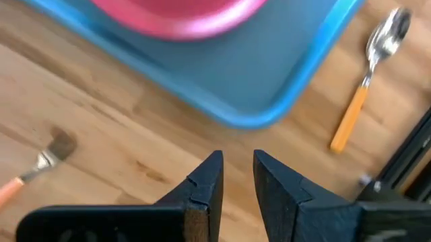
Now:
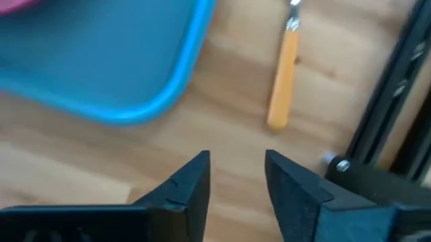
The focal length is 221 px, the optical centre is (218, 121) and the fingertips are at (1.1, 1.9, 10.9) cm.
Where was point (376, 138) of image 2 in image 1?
[402, 172]
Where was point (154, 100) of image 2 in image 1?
[266, 115]
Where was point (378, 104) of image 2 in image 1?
[407, 147]
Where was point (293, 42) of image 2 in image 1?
[363, 94]
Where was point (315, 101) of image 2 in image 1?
[365, 137]
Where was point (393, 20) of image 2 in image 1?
out of view
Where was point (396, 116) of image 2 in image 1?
[418, 161]
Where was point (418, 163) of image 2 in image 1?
[426, 195]
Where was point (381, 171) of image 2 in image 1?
[399, 195]
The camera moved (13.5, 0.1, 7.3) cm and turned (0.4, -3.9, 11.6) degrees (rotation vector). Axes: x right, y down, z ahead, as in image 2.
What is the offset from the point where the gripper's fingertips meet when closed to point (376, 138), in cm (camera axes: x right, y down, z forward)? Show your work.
In image 1: (402, 172)
Lens distortion: small
Without the rotation = (402, 172) rotated by (-0.4, 3.9, -11.6) degrees = (437, 135)
Shift in x = 437 - 376 = 61 px
Pixels from centre = 437 - 218 = 219 px
Depth = (focal length * move right - pixels from centre * move ahead) / shift = (221 * 13.5 - 219 * 7.3) / 61 = (2983.5 - 1598.7) / 61 = 1384.8 / 61 = 22.7 cm
Right of the camera ~ 16.5 cm
Down from the camera ~ 1.8 cm
From the fingertips = (right, down, depth) - fingertips = (16.5, 1.8, 22.7) - (1.1, 1.9, 10.9) = (15.4, -0.1, 11.8) cm
Between the fingers? no
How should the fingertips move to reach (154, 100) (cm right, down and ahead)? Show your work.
In image 1: (266, 115)
Lens distortion: small
Without the rotation = (266, 115) rotated by (-0.4, 3.9, -11.6) degrees = (280, 105)
Shift in x = 280 - 154 = 126 px
Pixels from centre = 280 - 218 = 62 px
Depth = (focal length * move right - pixels from centre * move ahead) / shift = (221 * 13.5 - 62 * 7.3) / 126 = (2983.5 - 452.6) / 126 = 2530.9 / 126 = 20.1 cm
Right of the camera = (x - centre x) * depth / focal length = (154 - 218) * 20.1 / 221 = -5.8 cm
Down from the camera = (y - centre y) * depth / focal length = (100 - 121) * 20.1 / 221 = -1.9 cm
From the fingertips = (right, down, depth) - fingertips = (-5.8, -1.9, 20.1) - (1.1, 1.9, 10.9) = (-6.9, -3.8, 9.2) cm
Between the fingers? no
